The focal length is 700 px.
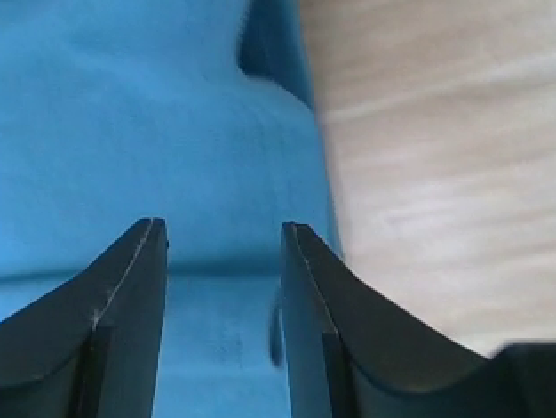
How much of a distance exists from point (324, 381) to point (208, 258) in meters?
0.14

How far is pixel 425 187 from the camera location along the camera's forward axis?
0.20 metres

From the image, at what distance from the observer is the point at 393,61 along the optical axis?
18.1 centimetres

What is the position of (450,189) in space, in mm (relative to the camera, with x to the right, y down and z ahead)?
(47, -6, 194)

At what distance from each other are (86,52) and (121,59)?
0.01 meters

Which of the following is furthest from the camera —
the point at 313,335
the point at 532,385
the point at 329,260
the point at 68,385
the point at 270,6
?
the point at 270,6

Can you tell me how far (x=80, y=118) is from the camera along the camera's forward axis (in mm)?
207

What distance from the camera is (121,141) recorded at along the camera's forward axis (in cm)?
20.7

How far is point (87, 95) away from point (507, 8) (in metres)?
0.12

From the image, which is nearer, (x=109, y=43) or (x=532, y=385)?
(x=532, y=385)

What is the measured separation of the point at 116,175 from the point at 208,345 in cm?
5.9

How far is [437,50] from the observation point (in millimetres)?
178

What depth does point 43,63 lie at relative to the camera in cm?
19.8

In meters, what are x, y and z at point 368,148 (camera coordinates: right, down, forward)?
(0.025, -0.017, 0.193)

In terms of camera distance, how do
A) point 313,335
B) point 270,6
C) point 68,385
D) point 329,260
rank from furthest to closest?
1. point 270,6
2. point 329,260
3. point 313,335
4. point 68,385

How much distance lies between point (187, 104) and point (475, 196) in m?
0.08

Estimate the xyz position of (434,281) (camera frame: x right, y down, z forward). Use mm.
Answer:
(45, 21, 207)

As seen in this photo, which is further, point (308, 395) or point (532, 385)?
point (308, 395)

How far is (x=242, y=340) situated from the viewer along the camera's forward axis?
0.21 meters

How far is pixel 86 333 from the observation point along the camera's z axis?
0.09 m

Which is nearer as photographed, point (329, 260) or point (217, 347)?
point (329, 260)

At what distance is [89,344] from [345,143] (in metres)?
0.12

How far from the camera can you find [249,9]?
7.00 inches
